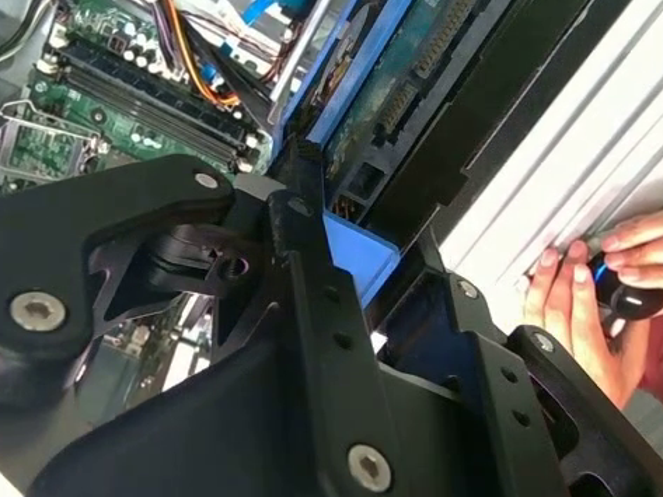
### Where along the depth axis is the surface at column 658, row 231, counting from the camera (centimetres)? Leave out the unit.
42.3

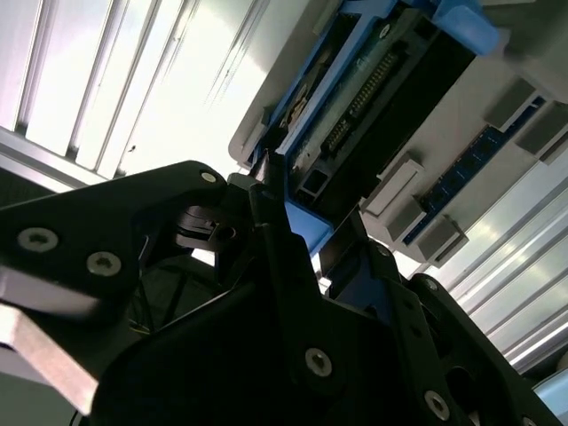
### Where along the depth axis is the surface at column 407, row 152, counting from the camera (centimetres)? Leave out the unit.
26.7

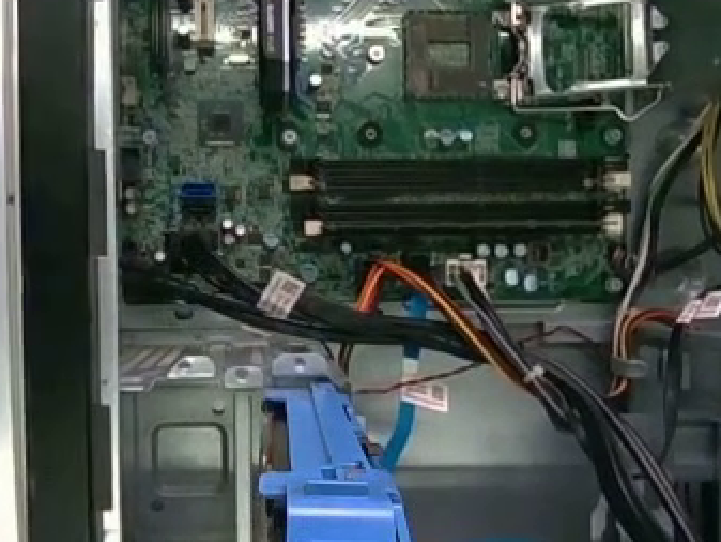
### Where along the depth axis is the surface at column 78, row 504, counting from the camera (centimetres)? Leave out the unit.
24.0

